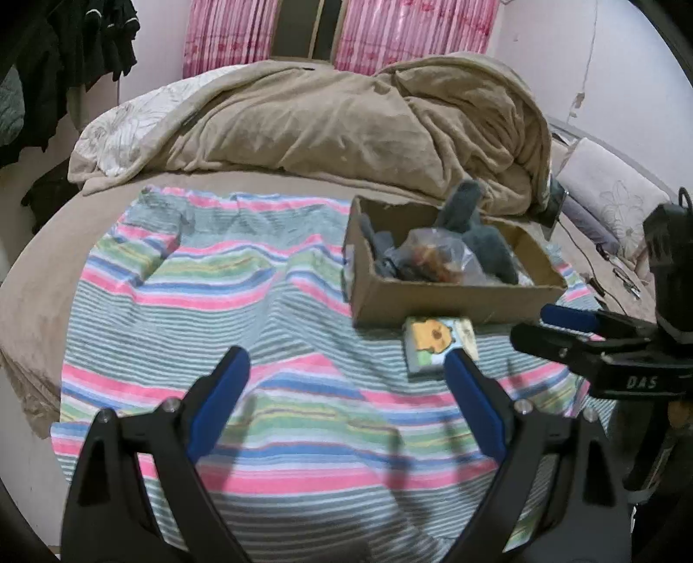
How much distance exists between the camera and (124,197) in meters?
0.345

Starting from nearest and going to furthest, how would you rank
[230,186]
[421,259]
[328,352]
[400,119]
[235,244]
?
1. [328,352]
2. [421,259]
3. [235,244]
4. [230,186]
5. [400,119]

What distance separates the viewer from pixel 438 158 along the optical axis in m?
0.497

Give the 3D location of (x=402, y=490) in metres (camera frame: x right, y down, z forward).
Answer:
(0.039, 0.143, 0.135)

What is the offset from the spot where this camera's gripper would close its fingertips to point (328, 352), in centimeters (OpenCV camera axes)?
(-1.2, 2.0, 6.5)

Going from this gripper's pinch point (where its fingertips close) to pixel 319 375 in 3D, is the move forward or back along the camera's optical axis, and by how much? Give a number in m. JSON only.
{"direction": "forward", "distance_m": 0.029}

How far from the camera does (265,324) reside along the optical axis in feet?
0.580

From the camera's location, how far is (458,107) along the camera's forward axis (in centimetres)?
48.1

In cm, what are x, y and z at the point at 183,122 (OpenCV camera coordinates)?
(-32.9, -32.2, 40.0)

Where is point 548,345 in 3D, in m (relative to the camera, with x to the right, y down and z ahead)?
(0.113, 0.036, 0.112)

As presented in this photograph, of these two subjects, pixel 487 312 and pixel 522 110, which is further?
pixel 522 110

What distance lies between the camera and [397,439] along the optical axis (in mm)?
158

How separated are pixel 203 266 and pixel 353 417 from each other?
208 mm

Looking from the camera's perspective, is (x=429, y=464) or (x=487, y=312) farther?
(x=487, y=312)

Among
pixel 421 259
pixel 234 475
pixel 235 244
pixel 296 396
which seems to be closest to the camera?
pixel 234 475

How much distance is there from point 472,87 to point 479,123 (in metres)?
0.089

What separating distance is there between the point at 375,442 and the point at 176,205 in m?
0.320

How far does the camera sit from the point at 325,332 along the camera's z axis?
20.4cm

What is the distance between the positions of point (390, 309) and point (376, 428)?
0.097m

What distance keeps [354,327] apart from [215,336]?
0.123 m

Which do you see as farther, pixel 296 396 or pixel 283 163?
pixel 283 163

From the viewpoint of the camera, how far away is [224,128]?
1.355 ft

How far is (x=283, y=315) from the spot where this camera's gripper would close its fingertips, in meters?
0.070

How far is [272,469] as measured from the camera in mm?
96

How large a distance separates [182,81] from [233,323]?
25.77 inches

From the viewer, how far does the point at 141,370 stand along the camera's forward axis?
0.158 metres

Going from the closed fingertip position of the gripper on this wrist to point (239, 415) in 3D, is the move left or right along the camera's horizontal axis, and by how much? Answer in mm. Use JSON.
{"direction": "left", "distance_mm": 57}
